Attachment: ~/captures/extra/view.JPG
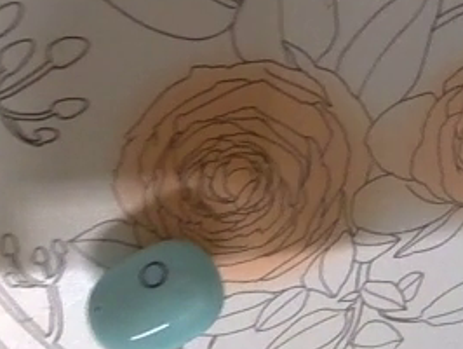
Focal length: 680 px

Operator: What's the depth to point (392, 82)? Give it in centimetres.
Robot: ~10.6 centimeters.
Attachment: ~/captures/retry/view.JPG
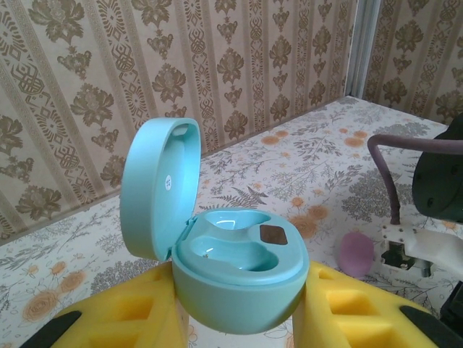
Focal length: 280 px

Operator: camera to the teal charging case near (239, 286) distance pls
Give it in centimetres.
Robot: ~6.5 centimeters.
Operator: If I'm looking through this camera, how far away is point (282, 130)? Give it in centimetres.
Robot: ~67.8 centimeters.
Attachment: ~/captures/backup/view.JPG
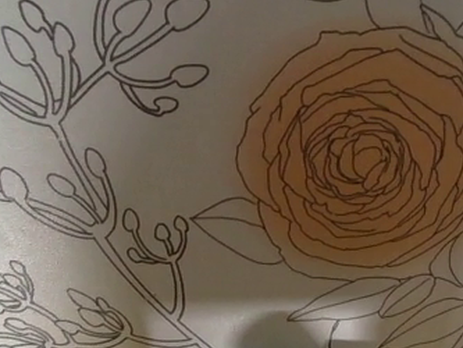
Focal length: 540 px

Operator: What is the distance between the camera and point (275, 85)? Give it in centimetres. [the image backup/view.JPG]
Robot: ~7.7 centimeters.
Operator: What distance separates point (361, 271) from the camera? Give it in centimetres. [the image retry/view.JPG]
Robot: ~34.5 centimeters.
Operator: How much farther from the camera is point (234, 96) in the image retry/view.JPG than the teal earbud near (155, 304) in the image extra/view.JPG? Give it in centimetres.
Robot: 52.9 centimeters.
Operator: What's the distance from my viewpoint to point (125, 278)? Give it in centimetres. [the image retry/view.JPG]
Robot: ~38.0 centimeters.
